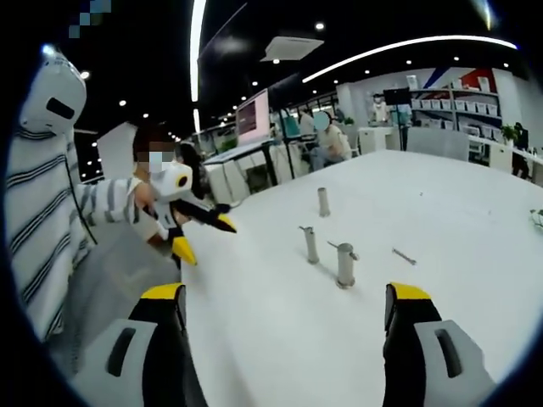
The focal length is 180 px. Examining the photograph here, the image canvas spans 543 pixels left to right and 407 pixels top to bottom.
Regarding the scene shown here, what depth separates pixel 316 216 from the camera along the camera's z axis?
411 millimetres

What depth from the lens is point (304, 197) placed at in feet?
1.75

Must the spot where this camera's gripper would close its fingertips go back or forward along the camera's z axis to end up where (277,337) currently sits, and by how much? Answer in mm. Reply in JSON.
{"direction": "forward", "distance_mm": 43}

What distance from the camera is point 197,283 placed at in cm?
27.8

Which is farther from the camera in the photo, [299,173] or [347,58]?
[347,58]

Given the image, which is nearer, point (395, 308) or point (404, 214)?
point (395, 308)

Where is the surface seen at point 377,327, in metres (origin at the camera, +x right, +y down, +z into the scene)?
(0.107, 0.132, 0.143)

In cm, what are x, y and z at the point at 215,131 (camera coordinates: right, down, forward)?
(-193.7, -227.1, 483.8)

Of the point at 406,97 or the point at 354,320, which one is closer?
the point at 354,320

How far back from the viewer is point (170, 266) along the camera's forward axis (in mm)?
316

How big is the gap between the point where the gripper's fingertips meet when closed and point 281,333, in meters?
0.10

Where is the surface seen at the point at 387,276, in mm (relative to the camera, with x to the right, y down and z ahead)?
(148, 96, 204)

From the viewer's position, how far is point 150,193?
0.870 ft

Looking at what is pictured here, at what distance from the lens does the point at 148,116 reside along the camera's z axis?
339.5 cm

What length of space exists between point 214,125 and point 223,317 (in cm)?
580.3

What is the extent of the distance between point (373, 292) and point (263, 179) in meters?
2.53

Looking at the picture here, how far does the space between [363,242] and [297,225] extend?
15.2cm

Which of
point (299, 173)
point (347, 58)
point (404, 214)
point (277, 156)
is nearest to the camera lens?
point (404, 214)

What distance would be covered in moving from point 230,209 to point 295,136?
1527 mm

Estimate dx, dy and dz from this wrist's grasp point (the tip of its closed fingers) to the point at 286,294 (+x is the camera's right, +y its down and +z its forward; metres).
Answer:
(0.004, 0.058, 0.102)

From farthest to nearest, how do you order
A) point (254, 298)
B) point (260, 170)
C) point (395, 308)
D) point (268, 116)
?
1. point (260, 170)
2. point (268, 116)
3. point (254, 298)
4. point (395, 308)

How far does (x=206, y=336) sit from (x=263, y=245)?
0.688ft

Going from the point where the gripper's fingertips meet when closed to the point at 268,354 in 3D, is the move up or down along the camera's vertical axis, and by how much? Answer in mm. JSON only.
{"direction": "down", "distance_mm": 98}

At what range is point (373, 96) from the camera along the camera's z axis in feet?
13.13

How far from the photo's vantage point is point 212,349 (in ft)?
0.51

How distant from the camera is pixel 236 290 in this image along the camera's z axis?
25.3 cm

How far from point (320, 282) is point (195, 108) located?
5492 mm
